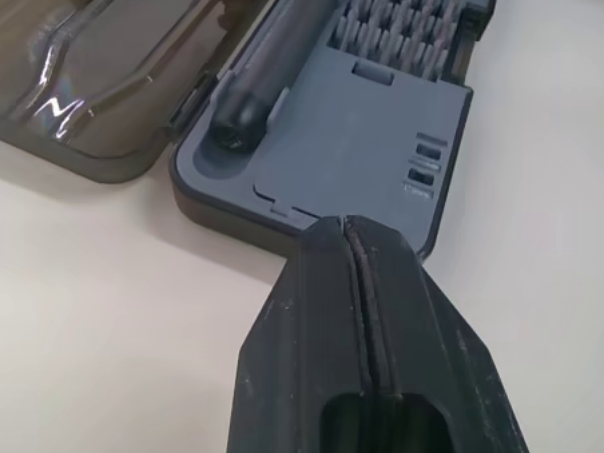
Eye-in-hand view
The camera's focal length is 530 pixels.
depth at pixel x=401, y=130 - 17 cm
distant one of pixel x=352, y=286, pixel x=130, y=254 - pixel x=130, y=254
extra camera distance pixel x=38, y=144 compared to pixel x=398, y=247 - 8 cm
which farther pixel x=107, y=169 vs pixel x=433, y=301 - pixel x=107, y=169
point-to-point distance pixel x=107, y=169–pixel x=130, y=254 - 3 cm
line length pixel x=352, y=286 to pixel x=401, y=130 - 11 cm
